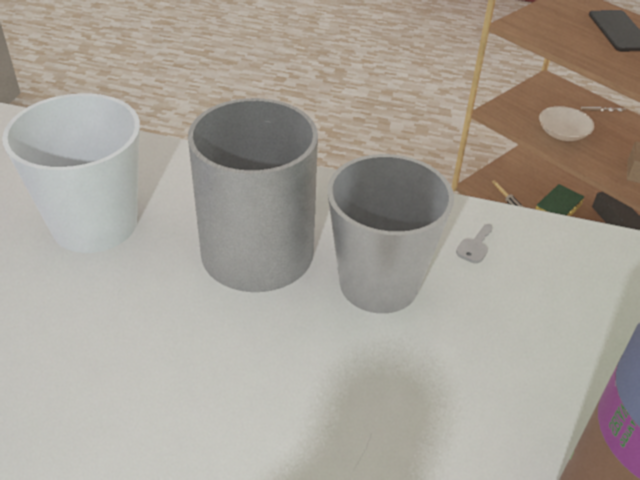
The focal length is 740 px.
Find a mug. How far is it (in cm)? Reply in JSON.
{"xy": [255, 205], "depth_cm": 43.5}
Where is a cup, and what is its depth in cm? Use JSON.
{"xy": [386, 204], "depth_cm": 48.6}
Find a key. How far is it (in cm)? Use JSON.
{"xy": [474, 246], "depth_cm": 52.0}
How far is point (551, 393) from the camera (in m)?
0.435
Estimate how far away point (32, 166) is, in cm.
44.4
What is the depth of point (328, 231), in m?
0.531
